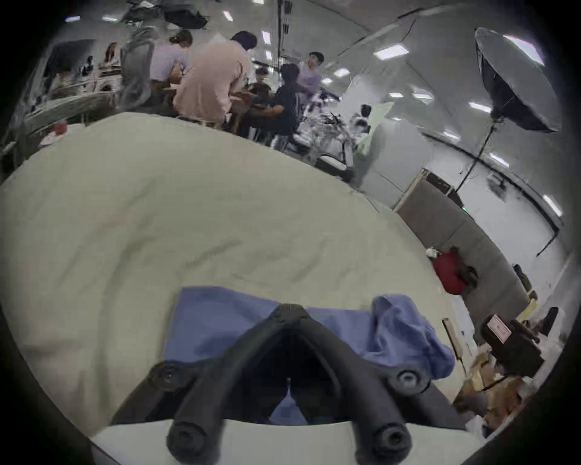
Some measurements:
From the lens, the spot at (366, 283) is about thirty-two centimetres away.
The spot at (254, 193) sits thirty-nine centimetres from the camera.
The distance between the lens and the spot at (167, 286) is sixteen centimetres.
